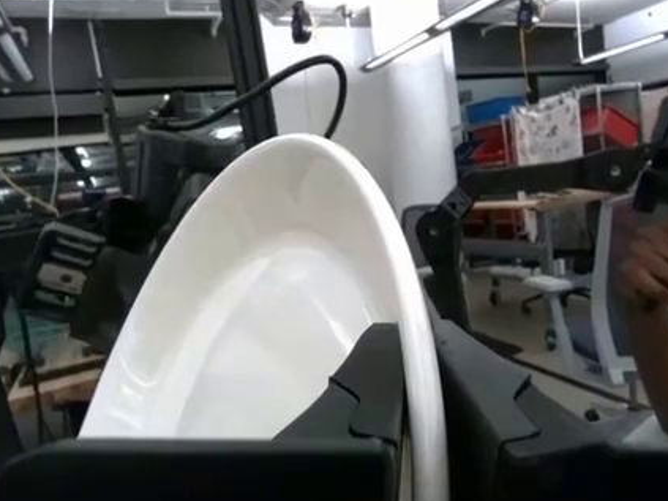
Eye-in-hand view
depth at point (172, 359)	20.9 centimetres
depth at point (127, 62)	396.2 centimetres
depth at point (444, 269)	77.1 centimetres
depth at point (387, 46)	379.3 centimetres
